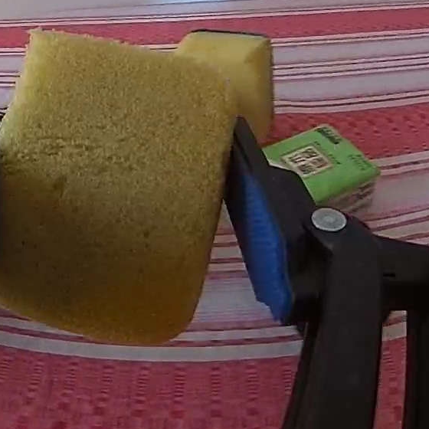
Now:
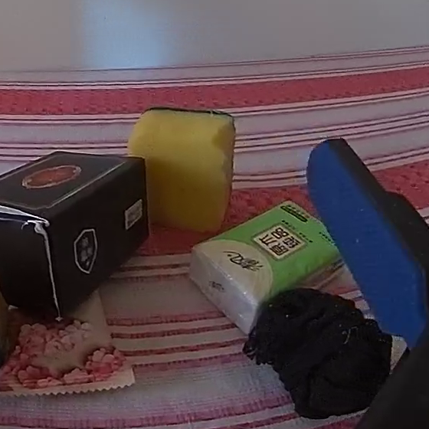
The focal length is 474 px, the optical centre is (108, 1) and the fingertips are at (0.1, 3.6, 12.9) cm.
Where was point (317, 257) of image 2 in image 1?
[341, 180]
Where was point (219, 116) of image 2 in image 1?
[257, 35]
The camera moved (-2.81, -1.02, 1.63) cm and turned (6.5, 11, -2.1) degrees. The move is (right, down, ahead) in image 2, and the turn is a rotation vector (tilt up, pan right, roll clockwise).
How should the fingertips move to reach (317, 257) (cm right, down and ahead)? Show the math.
Same point in image 1: (341, 180)
Lens distortion: significant, but it mostly cancels in the depth
With the camera's turn undone = (341, 180) rotated by (-6.5, -11, 2.1) degrees = (238, 236)
Parallax in x = 238 - 317 = -79 px
Pixels from centre = 238 - 108 = 130 px
Depth = (focal length * move right - pixels from centre * move ahead) / parallax = (474 * (-2.81) - 130 * 1.63) / (-79) = (-1331.94 - 211.9) / (-79) = -1543.84 / (-79) = 19.5 cm
Right of the camera ~ 10.5 cm
Down from the camera ~ 12.8 cm
From the fingertips = (right, down, depth) - fingertips = (10.5, 12.8, 19.5) - (0.1, 3.6, 12.9) = (10.4, 9.2, 6.6) cm
Between the fingers? no
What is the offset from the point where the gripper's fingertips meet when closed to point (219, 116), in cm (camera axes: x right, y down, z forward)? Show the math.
Same point in image 1: (257, 35)
Lens distortion: small
With the camera's turn undone = (257, 35) rotated by (-6.5, -11, 2.1) degrees = (161, 91)
Parallax in x = 161 - 219 = -58 px
Pixels from centre = 161 - 108 = 53 px
Depth = (focal length * move right - pixels from centre * move ahead) / parallax = (474 * (-2.81) - 53 * 1.63) / (-58) = (-1331.94 - 86.39) / (-58) = -1418.33 / (-58) = 24.5 cm
Right of the camera ~ 6.0 cm
Down from the camera ~ 6.1 cm
From the fingertips = (right, down, depth) - fingertips = (6.0, 6.1, 24.5) - (0.1, 3.6, 12.9) = (5.9, 2.5, 11.6) cm
Between the fingers? no
